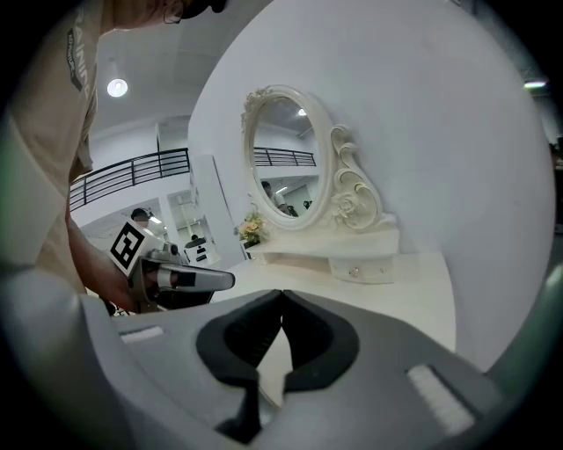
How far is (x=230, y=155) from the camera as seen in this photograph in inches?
40.57

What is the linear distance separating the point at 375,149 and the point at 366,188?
4.85 inches

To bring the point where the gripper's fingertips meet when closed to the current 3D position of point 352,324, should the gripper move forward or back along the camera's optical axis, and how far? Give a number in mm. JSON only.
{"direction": "back", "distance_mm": 50}

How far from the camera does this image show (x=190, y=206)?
3818 millimetres

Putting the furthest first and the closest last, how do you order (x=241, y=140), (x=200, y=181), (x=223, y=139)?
1. (x=200, y=181)
2. (x=223, y=139)
3. (x=241, y=140)

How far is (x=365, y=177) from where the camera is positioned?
348 mm

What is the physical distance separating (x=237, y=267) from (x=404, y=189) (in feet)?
3.027

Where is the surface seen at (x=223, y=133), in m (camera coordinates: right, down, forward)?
(-0.530, -0.804, 1.027)

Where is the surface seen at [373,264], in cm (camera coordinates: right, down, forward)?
(20.9, 9.8, 26.5)

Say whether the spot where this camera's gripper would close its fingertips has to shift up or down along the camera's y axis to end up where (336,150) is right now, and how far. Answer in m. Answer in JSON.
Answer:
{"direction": "up", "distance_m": 0.274}

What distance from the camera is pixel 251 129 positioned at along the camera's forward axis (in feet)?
2.198

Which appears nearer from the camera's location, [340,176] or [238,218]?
[340,176]

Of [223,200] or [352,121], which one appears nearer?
[352,121]

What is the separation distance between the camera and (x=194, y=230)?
384.5 cm

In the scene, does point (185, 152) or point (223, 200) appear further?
point (185, 152)

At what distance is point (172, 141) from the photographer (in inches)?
123.30

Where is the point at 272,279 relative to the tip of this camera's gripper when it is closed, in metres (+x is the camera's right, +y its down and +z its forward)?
(-0.034, 0.181, 0.404)

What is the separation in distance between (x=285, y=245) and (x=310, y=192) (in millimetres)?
255

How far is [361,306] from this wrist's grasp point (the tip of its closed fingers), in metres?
0.251

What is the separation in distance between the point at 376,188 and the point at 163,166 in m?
4.486

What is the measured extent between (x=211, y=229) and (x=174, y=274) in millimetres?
1297

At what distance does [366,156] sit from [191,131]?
134.57 inches

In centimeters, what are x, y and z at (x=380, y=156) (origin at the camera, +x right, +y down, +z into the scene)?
(28.5, -19.1, 31.4)

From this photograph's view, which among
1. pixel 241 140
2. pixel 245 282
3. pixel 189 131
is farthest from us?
pixel 189 131

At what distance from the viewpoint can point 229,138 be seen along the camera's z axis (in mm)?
966

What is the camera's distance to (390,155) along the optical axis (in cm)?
29.3

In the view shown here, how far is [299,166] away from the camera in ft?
1.779
